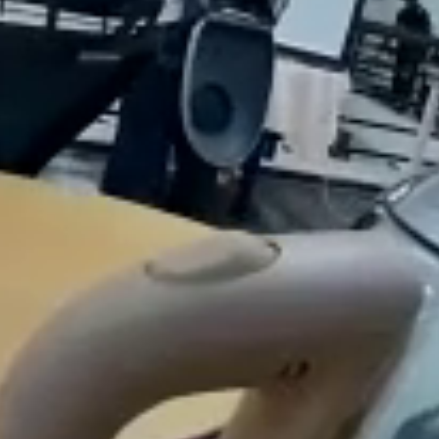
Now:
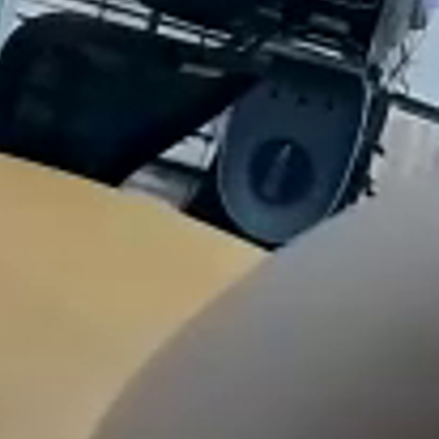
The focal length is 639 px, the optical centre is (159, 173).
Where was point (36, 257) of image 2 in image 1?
out of view
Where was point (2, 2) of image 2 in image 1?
out of view
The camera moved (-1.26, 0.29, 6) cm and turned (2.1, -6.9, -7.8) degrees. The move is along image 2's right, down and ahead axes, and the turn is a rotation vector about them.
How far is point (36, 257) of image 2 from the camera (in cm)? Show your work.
Match in image 1: out of view, so can't triangulate
Estimated depth ≈ 46.3 cm
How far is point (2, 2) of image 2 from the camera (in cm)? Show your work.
Match in image 1: out of view, so can't triangulate
Estimated depth ≈ 289.3 cm
